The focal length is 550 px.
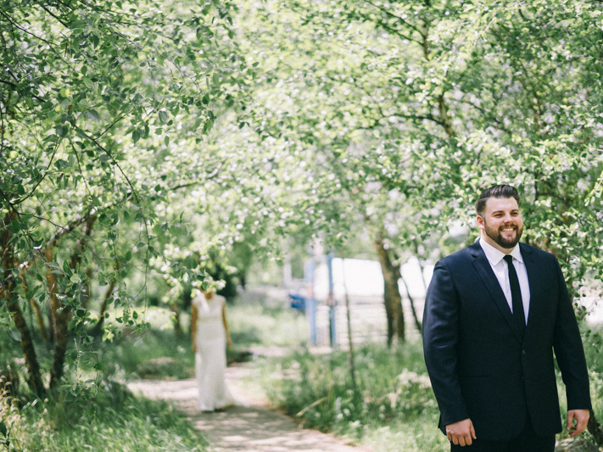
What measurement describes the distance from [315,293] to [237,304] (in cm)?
996

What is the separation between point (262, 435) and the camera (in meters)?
6.65

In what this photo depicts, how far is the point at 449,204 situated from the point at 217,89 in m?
2.22

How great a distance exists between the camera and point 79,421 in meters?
5.53

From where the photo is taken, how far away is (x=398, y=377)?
7721 mm

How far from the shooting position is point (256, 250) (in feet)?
20.8

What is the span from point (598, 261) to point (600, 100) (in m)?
1.15

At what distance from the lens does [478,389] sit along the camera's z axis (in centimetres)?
282

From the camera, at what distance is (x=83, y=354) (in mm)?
3128

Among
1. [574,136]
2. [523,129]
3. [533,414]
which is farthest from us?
[523,129]

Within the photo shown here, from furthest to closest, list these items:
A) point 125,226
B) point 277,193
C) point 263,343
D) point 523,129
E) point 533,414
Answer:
point 263,343 → point 125,226 → point 277,193 → point 523,129 → point 533,414

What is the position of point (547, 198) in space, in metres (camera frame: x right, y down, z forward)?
(2.03, -0.23, 4.52)

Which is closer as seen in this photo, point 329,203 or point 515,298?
point 515,298

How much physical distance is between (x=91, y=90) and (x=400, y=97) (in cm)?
348

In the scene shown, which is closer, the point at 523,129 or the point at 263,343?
the point at 523,129

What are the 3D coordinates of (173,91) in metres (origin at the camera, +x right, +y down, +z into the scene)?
(-0.84, -0.88, 3.60)

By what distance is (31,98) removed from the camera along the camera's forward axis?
11.3 ft

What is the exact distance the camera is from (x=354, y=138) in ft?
19.4

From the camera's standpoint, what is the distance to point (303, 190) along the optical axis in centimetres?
654

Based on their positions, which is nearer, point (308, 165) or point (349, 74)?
point (349, 74)

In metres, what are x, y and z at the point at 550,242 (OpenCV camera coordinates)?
(2.04, 0.14, 4.48)

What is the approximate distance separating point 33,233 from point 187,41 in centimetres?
201

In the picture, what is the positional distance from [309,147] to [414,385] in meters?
3.36
